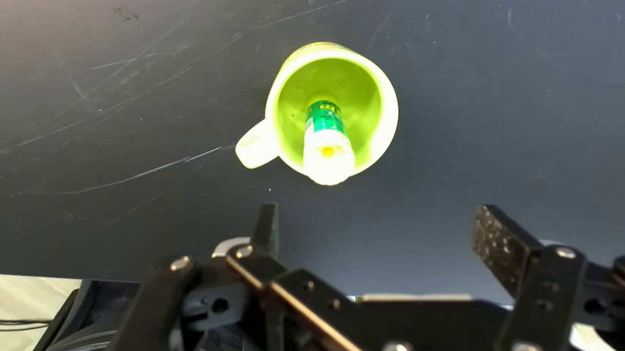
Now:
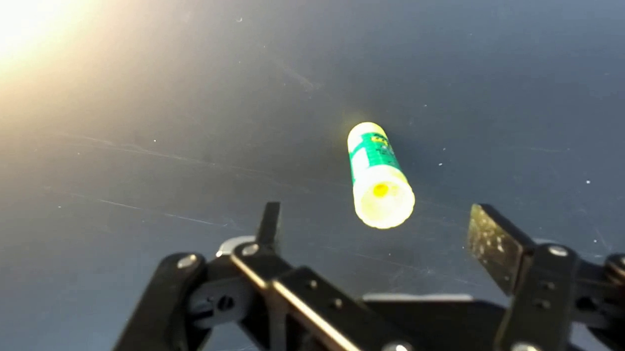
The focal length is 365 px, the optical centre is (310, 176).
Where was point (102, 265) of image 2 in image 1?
out of view
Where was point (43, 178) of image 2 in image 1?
out of view
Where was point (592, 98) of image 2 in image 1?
out of view
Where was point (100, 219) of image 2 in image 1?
out of view
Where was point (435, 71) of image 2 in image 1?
out of view
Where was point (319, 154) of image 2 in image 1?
out of view
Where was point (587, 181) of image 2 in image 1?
out of view
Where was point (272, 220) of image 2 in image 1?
on the gripper
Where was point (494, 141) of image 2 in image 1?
out of view
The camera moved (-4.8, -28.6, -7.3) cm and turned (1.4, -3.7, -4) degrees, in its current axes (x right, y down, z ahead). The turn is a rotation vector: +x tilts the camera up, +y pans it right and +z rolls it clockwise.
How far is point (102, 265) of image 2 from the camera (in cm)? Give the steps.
In image 1: out of view, so can't triangulate
Depth by eye ≈ 35.8 cm
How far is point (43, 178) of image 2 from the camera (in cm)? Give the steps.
In image 1: out of view, so can't triangulate
Depth by eye ≈ 32.4 cm
